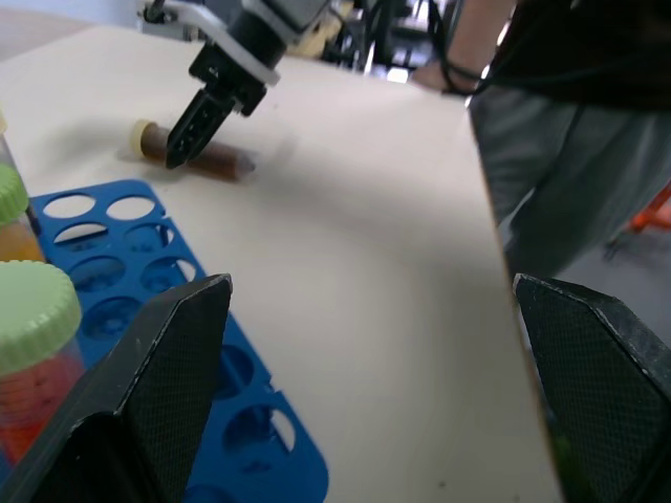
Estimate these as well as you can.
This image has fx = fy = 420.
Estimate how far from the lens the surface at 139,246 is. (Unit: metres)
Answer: 0.237 m
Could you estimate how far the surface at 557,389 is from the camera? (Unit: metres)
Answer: 0.082 m
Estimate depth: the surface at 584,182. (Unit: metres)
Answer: 0.745 m
